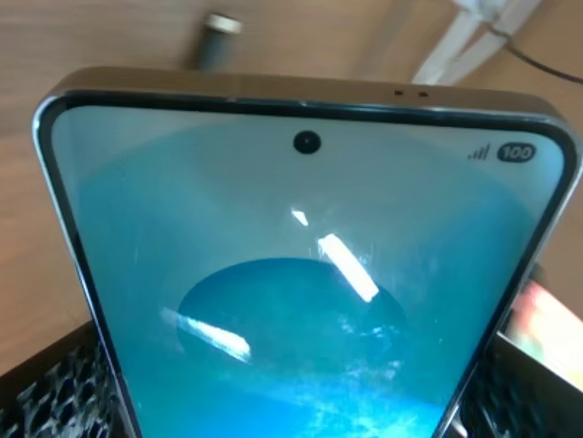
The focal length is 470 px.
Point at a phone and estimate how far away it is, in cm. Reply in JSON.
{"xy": [308, 219], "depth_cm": 6.7}
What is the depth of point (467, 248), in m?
0.07
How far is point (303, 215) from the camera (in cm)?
6.6
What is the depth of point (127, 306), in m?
0.07
